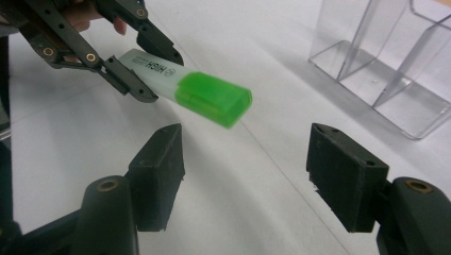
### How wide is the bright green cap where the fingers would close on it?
Approx. 2.3 cm

